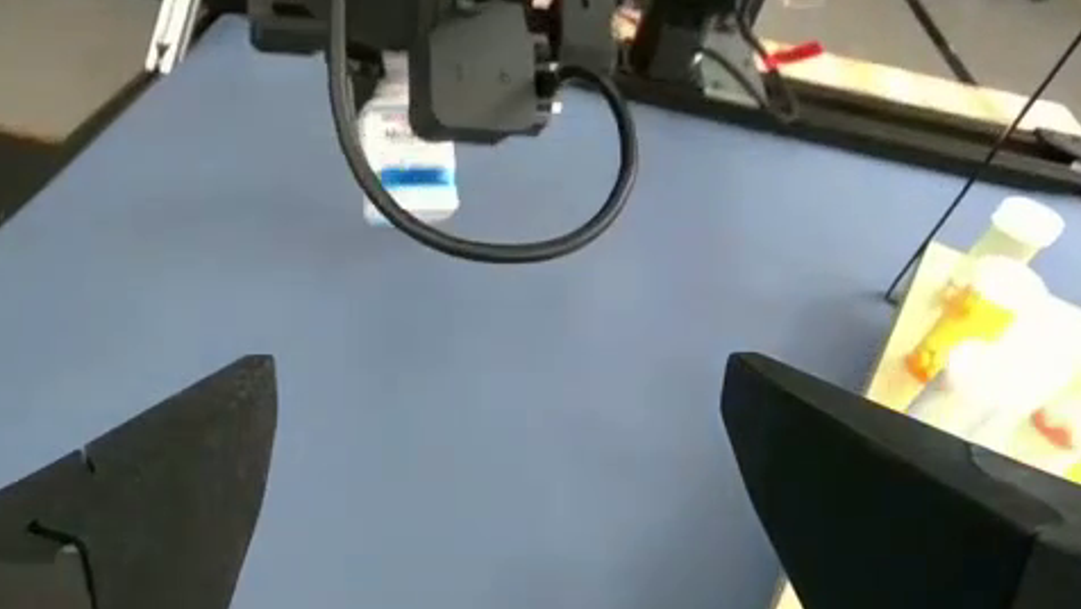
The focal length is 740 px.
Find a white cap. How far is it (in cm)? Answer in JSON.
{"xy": [1027, 219], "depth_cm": 34.4}
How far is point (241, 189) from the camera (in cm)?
45.0
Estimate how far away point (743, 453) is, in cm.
10.2
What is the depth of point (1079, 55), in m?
2.835
